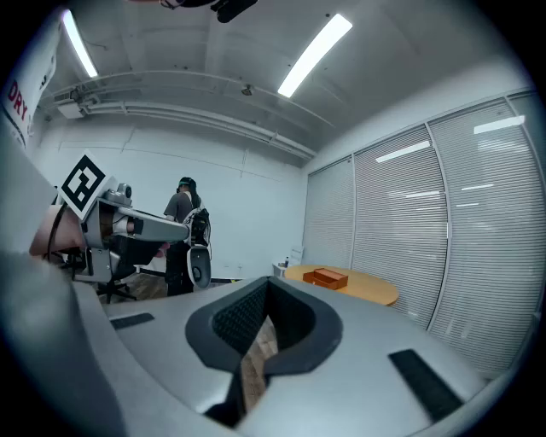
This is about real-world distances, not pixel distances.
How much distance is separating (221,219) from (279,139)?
1820 millimetres

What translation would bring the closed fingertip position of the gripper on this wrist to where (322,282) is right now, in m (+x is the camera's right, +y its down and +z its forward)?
(0.336, 0.389, 0.664)

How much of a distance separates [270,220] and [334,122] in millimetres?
2381

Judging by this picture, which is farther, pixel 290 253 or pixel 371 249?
pixel 290 253

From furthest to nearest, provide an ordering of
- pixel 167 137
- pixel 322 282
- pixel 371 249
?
pixel 167 137 → pixel 371 249 → pixel 322 282

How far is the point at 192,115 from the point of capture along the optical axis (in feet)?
5.361

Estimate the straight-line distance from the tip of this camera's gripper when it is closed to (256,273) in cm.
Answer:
259.8

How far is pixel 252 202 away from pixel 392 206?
220.3 centimetres

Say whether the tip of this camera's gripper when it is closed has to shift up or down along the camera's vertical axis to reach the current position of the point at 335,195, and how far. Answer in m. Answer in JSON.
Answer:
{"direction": "up", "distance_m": 0.386}

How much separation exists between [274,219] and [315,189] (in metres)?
1.021

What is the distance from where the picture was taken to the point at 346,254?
1600 millimetres

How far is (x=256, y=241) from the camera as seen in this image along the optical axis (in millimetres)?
2482

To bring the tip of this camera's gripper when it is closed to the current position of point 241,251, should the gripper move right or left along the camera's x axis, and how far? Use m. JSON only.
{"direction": "left", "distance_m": 0.589}

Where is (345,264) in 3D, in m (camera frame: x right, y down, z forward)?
(1.006, 0.662, 1.591)

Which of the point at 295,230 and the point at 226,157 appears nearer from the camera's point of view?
the point at 226,157

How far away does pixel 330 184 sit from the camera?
2.084m

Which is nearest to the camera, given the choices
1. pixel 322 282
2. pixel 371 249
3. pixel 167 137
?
pixel 322 282

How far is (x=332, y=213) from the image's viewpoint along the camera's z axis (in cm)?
196.8

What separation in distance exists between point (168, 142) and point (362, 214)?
3506 mm

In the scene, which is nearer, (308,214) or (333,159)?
(333,159)

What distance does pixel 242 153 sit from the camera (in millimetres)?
2452

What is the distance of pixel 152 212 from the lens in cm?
177.6

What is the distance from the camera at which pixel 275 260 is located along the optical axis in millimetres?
2609

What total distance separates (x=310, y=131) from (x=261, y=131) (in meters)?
1.200

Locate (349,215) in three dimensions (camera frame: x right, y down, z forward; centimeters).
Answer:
(108.8, -1.3, 166.9)

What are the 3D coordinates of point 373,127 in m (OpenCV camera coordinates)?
(1.444, -1.274, 1.347)

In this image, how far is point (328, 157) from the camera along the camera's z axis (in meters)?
2.176
